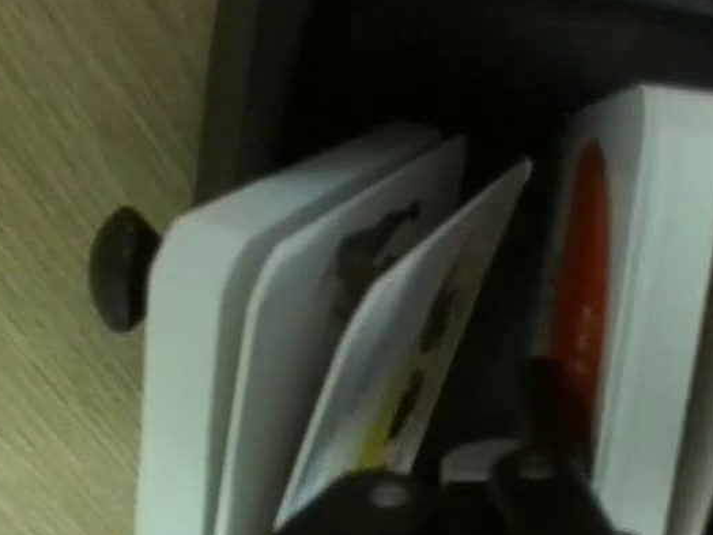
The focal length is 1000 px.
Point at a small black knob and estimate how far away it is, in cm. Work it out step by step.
Position in the image: (128, 241)
Edges: (108, 327), (133, 208)
Apparent span = sqrt((133 - 108)^2 + (327 - 208)^2) = 122 px
Real span: about 2.7 cm
Depth = focal length * real span / apparent span = 1000 * 2.7 / 122 = 22.1 cm
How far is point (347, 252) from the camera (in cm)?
15.7
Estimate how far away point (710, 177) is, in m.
0.14
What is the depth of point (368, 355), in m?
0.15
